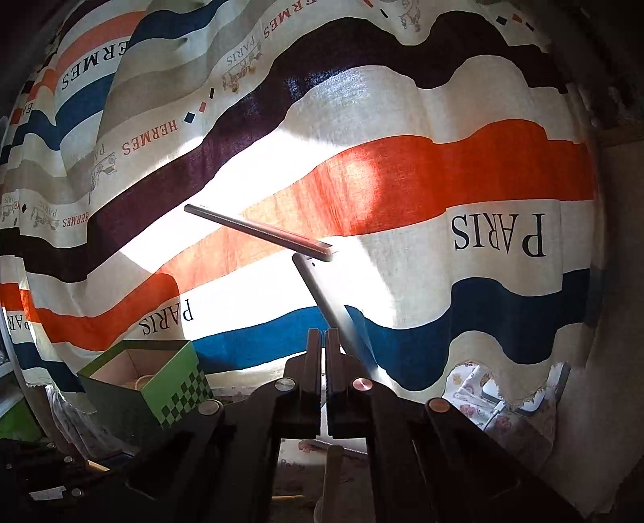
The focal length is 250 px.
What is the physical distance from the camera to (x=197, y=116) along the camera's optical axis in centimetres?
27.2

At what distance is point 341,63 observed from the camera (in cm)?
14.3

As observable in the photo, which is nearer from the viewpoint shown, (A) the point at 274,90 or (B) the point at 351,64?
(B) the point at 351,64

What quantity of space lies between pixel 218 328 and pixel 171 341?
84 millimetres

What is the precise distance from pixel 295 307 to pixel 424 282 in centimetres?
18.1

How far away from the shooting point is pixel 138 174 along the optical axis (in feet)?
0.78

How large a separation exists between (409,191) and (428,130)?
0.07 m

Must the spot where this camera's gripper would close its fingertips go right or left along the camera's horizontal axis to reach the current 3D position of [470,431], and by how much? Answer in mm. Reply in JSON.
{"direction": "right", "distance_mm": 45}

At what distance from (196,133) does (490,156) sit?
36.0 centimetres

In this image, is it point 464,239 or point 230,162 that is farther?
point 230,162

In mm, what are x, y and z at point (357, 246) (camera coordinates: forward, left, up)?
(192, -28, 19)

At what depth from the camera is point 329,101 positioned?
0.524 ft

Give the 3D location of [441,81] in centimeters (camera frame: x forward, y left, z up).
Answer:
(17.4, -12.2, 19.4)

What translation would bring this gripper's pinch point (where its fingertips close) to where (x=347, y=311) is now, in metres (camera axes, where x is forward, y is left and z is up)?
(0.114, -0.024, -0.003)

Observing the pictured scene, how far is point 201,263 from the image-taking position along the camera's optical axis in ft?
1.10

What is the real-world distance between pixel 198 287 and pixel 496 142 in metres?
0.41

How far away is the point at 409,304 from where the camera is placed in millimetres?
178

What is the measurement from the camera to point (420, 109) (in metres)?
0.17

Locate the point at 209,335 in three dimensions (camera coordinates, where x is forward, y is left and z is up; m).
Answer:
(0.353, 0.176, -0.101)

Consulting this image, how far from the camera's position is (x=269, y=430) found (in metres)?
0.06

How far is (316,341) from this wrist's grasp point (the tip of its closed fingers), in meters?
0.02

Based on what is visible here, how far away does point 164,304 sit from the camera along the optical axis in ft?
1.15

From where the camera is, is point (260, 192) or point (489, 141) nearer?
point (489, 141)

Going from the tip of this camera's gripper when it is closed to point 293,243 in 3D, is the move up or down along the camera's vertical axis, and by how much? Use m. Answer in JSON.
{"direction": "up", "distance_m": 0.063}

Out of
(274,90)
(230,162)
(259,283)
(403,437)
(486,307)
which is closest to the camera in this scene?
(403,437)

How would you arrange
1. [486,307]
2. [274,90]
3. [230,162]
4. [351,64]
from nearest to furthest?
[351,64], [274,90], [486,307], [230,162]

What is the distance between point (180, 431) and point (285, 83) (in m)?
0.26
